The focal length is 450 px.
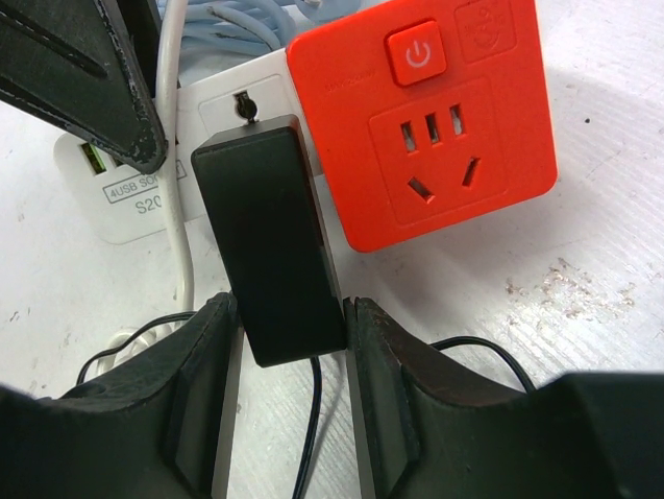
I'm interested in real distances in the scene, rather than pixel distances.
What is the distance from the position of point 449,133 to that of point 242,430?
5.74 inches

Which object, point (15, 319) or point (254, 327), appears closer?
point (254, 327)

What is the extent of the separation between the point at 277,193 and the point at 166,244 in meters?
0.152

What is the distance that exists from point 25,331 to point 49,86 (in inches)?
8.10

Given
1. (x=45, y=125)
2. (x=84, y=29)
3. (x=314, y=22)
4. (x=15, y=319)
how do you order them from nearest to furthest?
(x=84, y=29)
(x=314, y=22)
(x=15, y=319)
(x=45, y=125)

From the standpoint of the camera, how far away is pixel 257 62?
0.499ft

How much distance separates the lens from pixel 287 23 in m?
0.248

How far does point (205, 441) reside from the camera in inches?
3.57

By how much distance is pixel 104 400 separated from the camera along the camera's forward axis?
63mm

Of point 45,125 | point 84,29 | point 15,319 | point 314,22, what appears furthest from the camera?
point 45,125

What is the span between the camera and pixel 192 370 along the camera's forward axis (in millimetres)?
83

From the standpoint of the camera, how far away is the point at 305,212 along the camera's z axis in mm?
125

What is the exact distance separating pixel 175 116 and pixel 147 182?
28 mm

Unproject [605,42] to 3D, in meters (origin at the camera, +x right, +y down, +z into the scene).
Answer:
(0.107, -0.081, 0.182)

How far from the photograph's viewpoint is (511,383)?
156 millimetres

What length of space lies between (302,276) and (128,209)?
0.088m

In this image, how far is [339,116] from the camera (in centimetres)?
12.7

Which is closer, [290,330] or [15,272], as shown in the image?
[290,330]

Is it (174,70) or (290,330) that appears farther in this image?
(174,70)

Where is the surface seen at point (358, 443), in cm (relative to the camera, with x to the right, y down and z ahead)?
(0.7, 5.3, 12.4)

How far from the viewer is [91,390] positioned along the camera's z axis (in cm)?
7.0

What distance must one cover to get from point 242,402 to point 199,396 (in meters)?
0.119

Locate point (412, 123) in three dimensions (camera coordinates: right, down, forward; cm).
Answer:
(2.2, -3.5, 12.8)
